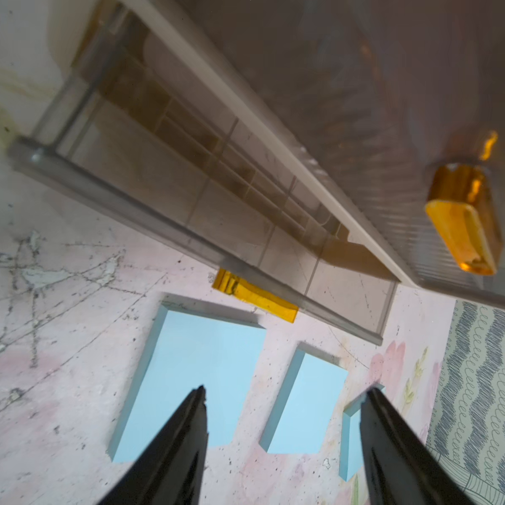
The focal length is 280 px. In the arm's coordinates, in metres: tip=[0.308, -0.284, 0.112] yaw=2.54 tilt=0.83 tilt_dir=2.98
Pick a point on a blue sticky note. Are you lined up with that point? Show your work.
Blue sticky note: pixel (199, 349)
Spot straight below the gripper: (174, 326)
Gap right in the image ~ 0.014 m
Gap up in the image ~ -0.018 m
Image right, in the arm's axes = (cos(yaw), sin(yaw)) = (cos(2.54), sin(2.54)) = (-0.824, 0.566)
Image up, in the arm's axes = (-sin(yaw), cos(yaw)) = (-0.566, -0.824)
Move = gap right * image right + gap up * image up = 0.014 * (-0.824, 0.566) + (-0.018) * (-0.566, -0.824) = (-0.001, 0.023) m
Target = tip + move = (0.308, -0.284) + (-0.001, 0.023) = (0.307, -0.261) m
Length of the move = sqrt((-0.001)**2 + 0.023**2) = 0.023 m
Lined up (within 0.02 m)? 0.023 >= 0.02, so no
